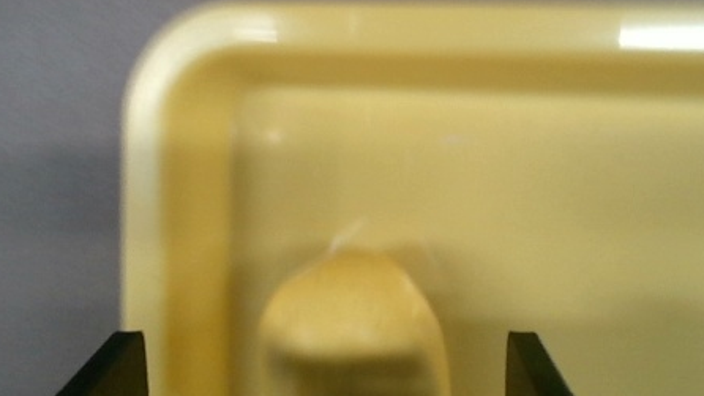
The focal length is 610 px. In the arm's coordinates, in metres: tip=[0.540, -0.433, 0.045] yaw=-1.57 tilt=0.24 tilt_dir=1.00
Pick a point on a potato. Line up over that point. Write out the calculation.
Potato: pixel (352, 379)
Spot straight below the gripper: (344, 351)
Error right in the image ≈ 0.001 m
Error up in the image ≈ -0.010 m
Image right, in the arm's axes = (cos(yaw), sin(yaw)) = (cos(-1.57), sin(-1.57)) = (0.001, -1.000)
Image up, in the arm's axes = (-sin(yaw), cos(yaw)) = (1.000, 0.001)
Move = error right × image right + error up × image up = 0.001 × (0.001, -1.000) + (-0.010) × (1.000, 0.001) = (-0.010, -0.001) m
Goal = tip + move = (0.540, -0.433) + (-0.010, -0.001) = (0.530, -0.434) m
Distance to move = √((-0.010)² + (-0.001)²) = 0.010 m
Lined up before moving (within 0.02 m)? 0.010 < 0.02, so yes
